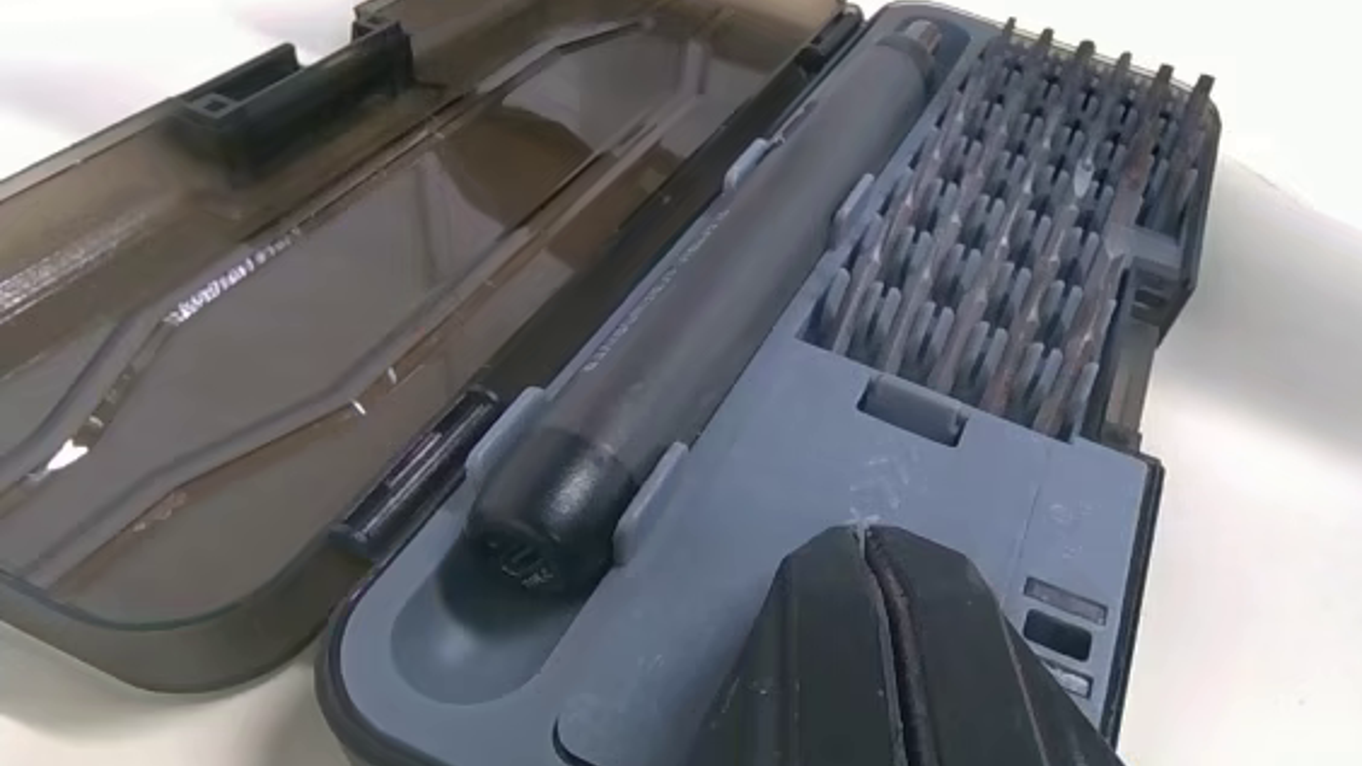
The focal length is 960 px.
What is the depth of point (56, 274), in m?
0.147
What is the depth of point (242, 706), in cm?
11.2
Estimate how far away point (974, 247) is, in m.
0.154
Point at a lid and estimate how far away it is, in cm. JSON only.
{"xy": [293, 281], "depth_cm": 15.3}
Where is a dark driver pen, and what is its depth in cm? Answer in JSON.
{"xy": [549, 506], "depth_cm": 9.7}
